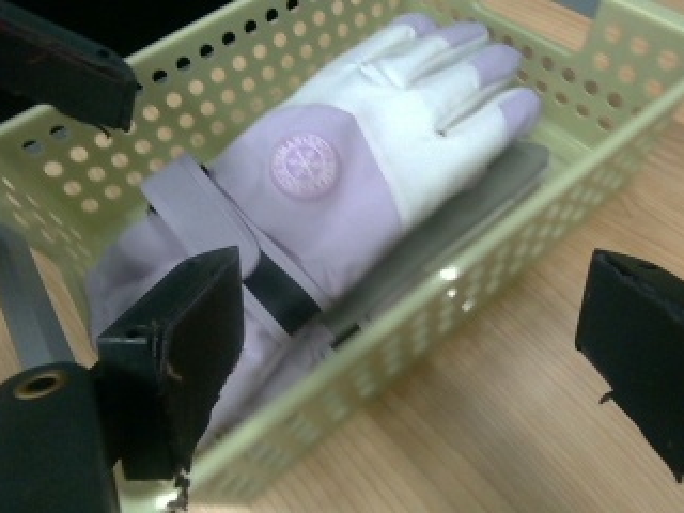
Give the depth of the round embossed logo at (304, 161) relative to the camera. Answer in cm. About 20.2 cm.
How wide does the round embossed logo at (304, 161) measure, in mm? About 29 mm.
